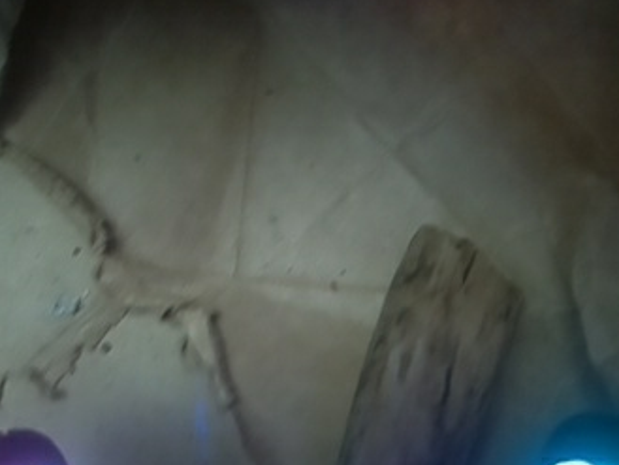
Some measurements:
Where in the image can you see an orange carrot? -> This image doesn't seem to have an orange carrot in it.
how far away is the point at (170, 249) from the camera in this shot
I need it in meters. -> Roughly 0.110 m.
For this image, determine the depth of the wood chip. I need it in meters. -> Roughly 0.103 m.
